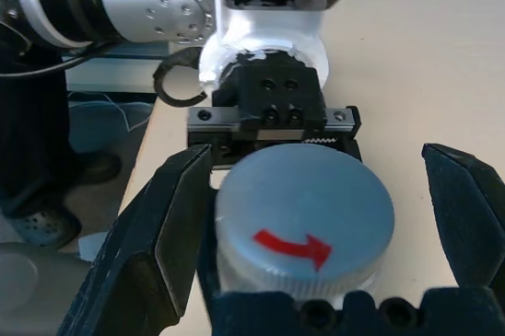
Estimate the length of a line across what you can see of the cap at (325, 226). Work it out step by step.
Actual span ≈ 4.9 cm
Opposite edges: (215, 211), (392, 236)
Span in pixels = √((392 - 215)² + (236 - 211)²) = 179 px
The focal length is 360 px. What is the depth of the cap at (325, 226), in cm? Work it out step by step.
Depth = focal length × actual span / span in pixels = 360 × 4.9 / 179 = 9.9 cm
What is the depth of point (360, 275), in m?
0.094
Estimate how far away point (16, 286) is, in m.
0.364
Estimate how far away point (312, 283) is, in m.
0.089
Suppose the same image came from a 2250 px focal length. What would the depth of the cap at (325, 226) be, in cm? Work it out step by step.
Depth = focal length × actual span / span in pixels = 2250 × 4.9 / 179 = 61.6 cm
